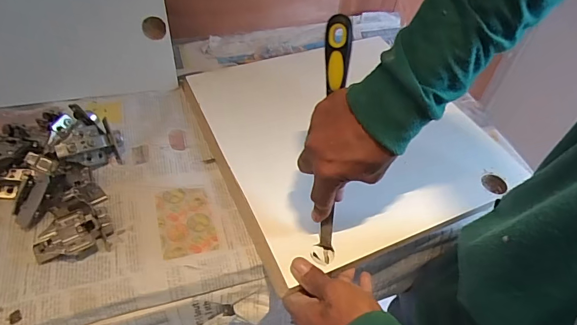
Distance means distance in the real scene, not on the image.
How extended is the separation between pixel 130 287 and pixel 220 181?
0.17 meters

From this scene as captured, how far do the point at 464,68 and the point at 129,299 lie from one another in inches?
15.71

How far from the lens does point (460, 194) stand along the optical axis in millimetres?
516

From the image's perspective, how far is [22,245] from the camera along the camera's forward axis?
443 mm

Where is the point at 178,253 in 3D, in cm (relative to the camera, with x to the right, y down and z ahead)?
(-12.8, 10.6, 45.0)

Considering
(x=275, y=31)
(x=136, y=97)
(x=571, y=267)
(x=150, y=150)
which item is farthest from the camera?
(x=275, y=31)

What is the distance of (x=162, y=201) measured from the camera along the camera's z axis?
1.617 ft

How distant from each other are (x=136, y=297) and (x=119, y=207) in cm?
12.0

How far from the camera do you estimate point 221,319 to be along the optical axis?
462 millimetres

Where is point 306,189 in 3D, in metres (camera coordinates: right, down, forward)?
(0.023, 0.035, 0.508)

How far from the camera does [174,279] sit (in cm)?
43.1

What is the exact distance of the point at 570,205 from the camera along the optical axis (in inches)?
8.73

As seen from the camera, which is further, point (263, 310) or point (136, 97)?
point (136, 97)

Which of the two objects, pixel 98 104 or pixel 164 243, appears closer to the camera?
pixel 164 243

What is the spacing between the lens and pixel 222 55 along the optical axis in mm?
728

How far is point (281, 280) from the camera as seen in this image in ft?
1.40

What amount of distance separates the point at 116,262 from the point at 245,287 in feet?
0.49

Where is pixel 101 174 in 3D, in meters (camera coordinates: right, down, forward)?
(-0.250, 0.015, 0.519)

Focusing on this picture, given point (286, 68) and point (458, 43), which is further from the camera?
point (286, 68)

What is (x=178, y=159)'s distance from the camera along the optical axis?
0.55m

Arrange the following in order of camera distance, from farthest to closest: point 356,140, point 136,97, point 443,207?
point 136,97 > point 443,207 > point 356,140

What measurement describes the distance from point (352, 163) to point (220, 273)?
205 mm

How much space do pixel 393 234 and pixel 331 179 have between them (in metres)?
0.15
